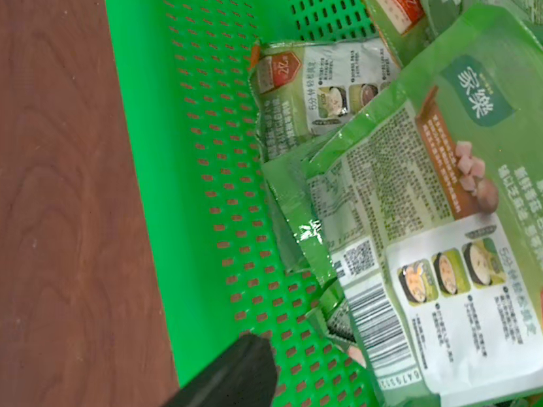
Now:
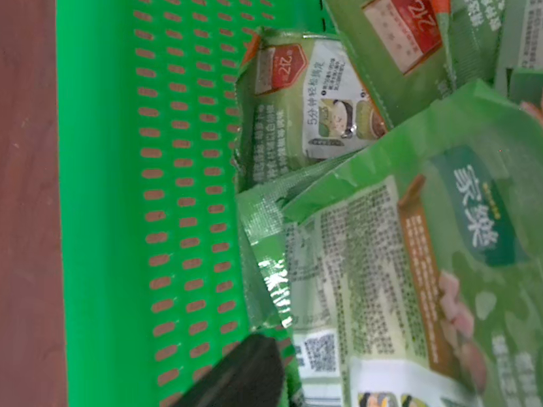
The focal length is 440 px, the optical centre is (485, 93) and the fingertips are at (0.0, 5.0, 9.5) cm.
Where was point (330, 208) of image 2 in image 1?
[353, 147]
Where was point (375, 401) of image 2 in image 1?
[411, 271]
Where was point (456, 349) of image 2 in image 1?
[473, 190]
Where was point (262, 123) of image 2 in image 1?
[270, 115]
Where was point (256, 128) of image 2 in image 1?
[266, 118]
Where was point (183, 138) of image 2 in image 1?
[216, 123]
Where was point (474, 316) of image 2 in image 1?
[485, 161]
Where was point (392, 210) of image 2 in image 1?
[411, 123]
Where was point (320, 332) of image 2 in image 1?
[356, 243]
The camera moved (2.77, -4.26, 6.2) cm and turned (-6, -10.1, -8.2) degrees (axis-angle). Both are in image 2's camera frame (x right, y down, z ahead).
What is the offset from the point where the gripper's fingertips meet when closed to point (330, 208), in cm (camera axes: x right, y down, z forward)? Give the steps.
Same point in image 1: (353, 147)
Lens distortion: small
Corrected for the turn = (353, 147) rotated by (6, 10.1, 8.2) degrees = (432, 86)
Disparity in y = 86 − 208 = -122 px
Pixels from centre = 86 − 93 = -7 px
Depth = (focal length × move down − pixels from centre × move ahead) / disparity = (440 × (-4.26) − (-7) × 6.2) / (-122) = (-1874.4 − (-43.4)) / (-122) = -1831 / (-122) = 15.0 cm
Right of the camera ≈ -5.3 cm
Down from the camera ≈ 3.7 cm
Offset = (right, down, depth) − fingertips = (-5.3, 3.7, 15.0) − (0.0, 5.0, 9.5) = (-5.3, -1.3, 5.5) cm
Between the fingers? no
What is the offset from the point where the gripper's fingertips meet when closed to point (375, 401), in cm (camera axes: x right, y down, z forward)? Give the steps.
Same point in image 1: (411, 271)
Lens distortion: small
Corrected for the turn = (411, 271) rotated by (6, 10.1, 8.2) degrees = (470, 211)
Disparity in y = 211 − 401 = -190 px
Pixels from centre = 211 − 93 = 118 px
Depth = (focal length × move down − pixels from centre × move ahead) / disparity = (440 × (-4.26) − 118 × 6.2) / (-190) = (-1874.4 − 731.6) / (-190) = -2606 / (-190) = 13.7 cm
Right of the camera ≈ -3.4 cm
Down from the camera ≈ 9.0 cm
Offset = (right, down, depth) − fingertips = (-3.4, 9.0, 13.7) − (0.0, 5.0, 9.5) = (-3.4, 4.0, 4.2) cm
Between the fingers? no
